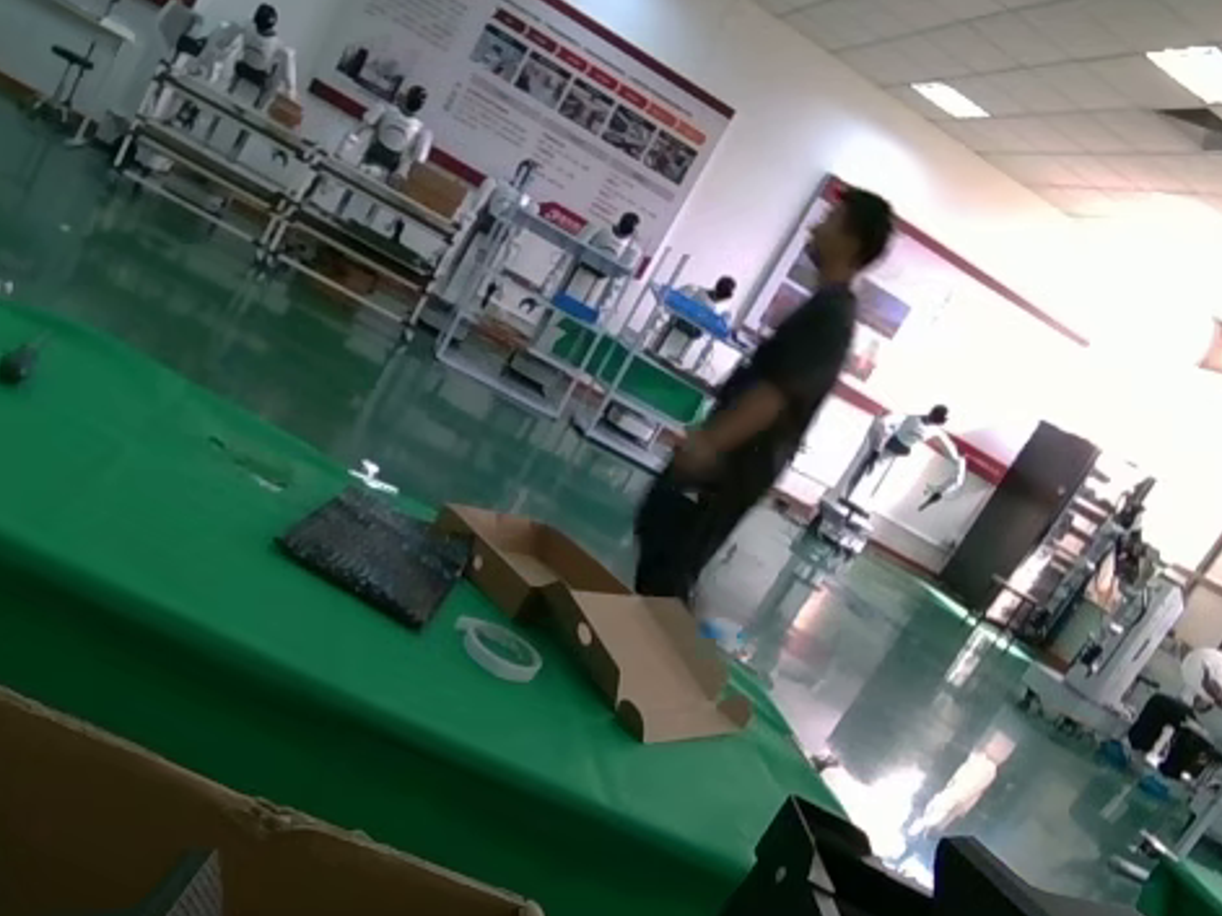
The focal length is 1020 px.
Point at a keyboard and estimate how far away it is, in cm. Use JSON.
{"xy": [382, 559], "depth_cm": 111.2}
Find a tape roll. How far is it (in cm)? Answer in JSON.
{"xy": [494, 650], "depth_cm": 106.2}
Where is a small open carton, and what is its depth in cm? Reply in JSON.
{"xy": [603, 637], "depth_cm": 113.3}
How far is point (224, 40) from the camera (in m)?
6.724
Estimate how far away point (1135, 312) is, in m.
8.025
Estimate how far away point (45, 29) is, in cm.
677.9
